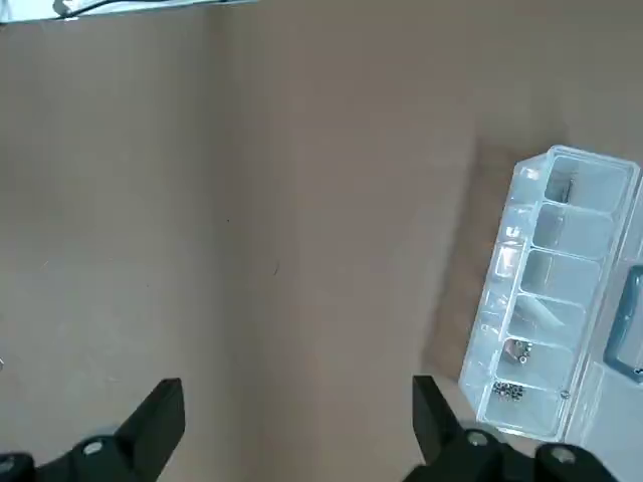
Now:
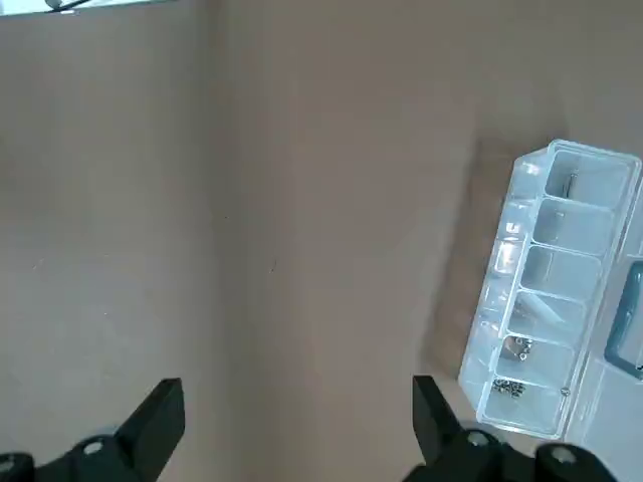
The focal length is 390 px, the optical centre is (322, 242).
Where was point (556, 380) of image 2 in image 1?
[555, 383]
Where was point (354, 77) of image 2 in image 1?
[356, 83]
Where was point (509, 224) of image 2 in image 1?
[509, 228]
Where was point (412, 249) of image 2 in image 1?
[413, 253]
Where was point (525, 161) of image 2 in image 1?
[525, 166]
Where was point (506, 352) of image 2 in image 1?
[506, 356]
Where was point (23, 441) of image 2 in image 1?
[24, 441]
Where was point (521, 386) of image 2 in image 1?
[522, 389]
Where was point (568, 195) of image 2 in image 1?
[567, 200]
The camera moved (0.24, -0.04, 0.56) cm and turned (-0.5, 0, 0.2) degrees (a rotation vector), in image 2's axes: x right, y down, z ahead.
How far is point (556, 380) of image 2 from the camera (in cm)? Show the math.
In image 1: (555, 383)
Lens distortion: small
With the camera's turn undone = (555, 383) rotated by (0.5, 0, -0.2) degrees = (555, 378)
Parallax in y = 378 - 380 = -2 px, too small to triangulate
Depth by eye ≈ 49.4 cm
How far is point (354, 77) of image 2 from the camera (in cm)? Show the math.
In image 1: (356, 83)
Lens distortion: small
With the camera's turn undone = (356, 83) rotated by (0.5, 0, -0.2) degrees = (356, 79)
Parallax in x = 356 - 354 = 2 px, too small to triangulate
Depth by eye ≈ 53.0 cm
